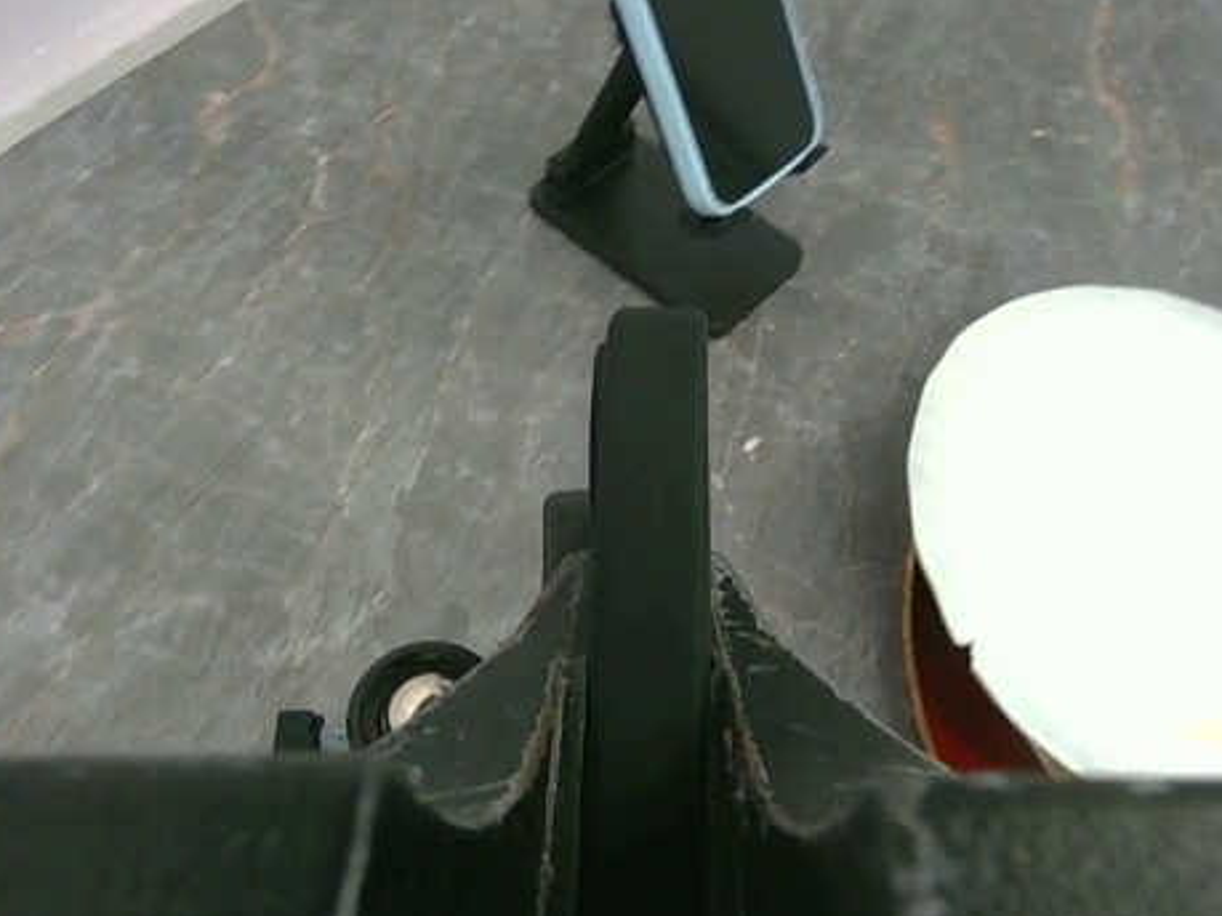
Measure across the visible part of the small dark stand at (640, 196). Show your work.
Actual size ≈ 11.0 cm
Edges: (581, 127), (743, 317)
Size in the image = √((743 - 581)² + (317 - 127)²) = 250 px
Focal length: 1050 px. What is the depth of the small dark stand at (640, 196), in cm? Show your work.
Distance = focal length × actual size / size in the image = 1050 × 11.0 / 250 = 46.2 cm
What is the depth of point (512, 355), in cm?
43.4
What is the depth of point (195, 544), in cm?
37.3
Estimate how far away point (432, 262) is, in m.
0.46
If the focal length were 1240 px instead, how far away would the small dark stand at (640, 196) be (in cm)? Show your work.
Distance = focal length × actual size / size in the image = 1240 × 11.0 / 250 = 54.6 cm
